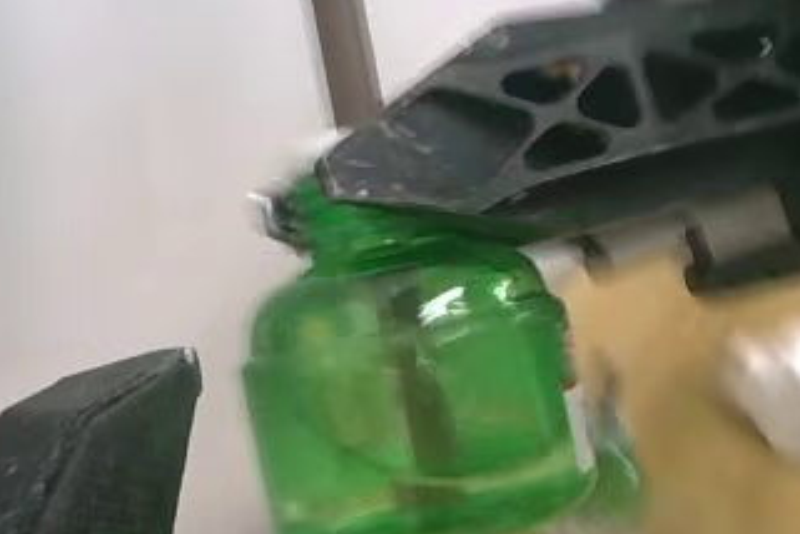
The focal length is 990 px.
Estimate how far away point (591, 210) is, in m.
0.119
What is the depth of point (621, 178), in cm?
11.9
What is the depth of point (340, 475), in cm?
11.4
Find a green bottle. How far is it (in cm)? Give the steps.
Position in the image: (414, 410)
Edge pixels: (244, 392), (566, 327)
Apparent span = sqrt((566 - 244)**2 + (392 - 327)**2) = 328 px
Physical span ~ 3.9 cm
Depth = focal length * physical span / apparent span = 990 * 3.9 / 328 = 11.8 cm
